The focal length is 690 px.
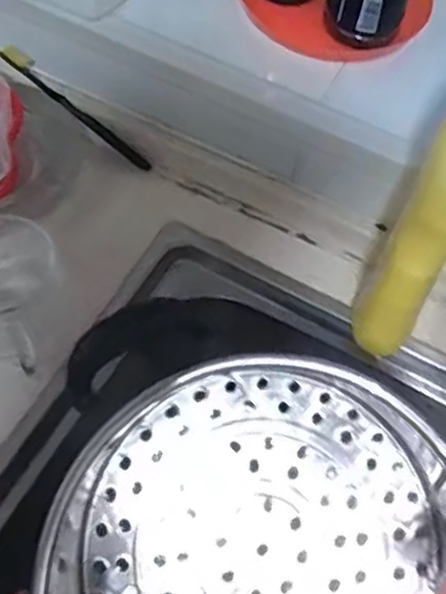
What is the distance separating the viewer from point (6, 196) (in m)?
0.599

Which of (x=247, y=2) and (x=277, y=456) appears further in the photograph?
(x=247, y=2)

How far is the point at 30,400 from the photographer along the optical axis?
0.548 m

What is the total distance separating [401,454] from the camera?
49.5 centimetres

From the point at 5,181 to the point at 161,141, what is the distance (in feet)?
0.501

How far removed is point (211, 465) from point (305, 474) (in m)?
0.065

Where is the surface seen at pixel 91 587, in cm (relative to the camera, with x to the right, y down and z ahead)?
(-8.6, 18.7, 48.8)

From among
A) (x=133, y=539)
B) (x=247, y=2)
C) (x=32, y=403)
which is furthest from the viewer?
(x=247, y=2)

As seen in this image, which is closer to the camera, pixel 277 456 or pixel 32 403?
pixel 277 456

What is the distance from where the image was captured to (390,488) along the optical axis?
1.624 feet

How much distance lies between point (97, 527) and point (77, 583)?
1.45 inches

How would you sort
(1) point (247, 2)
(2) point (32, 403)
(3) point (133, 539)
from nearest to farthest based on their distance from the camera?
1. (3) point (133, 539)
2. (2) point (32, 403)
3. (1) point (247, 2)

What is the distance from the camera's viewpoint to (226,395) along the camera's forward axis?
0.496 meters

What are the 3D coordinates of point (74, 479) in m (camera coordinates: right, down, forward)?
(-0.084, 0.101, 0.412)

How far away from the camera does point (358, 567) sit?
0.491m

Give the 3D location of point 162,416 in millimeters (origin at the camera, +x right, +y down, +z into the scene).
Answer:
(-42, 81, 499)

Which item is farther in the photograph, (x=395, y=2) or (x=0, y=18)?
(x=0, y=18)

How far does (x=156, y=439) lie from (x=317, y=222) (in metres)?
0.252

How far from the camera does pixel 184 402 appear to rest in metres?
0.498

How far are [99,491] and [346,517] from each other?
0.168 m

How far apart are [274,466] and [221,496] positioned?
41 mm

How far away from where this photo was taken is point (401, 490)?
1.621 ft

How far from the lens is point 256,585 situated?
1.601 ft
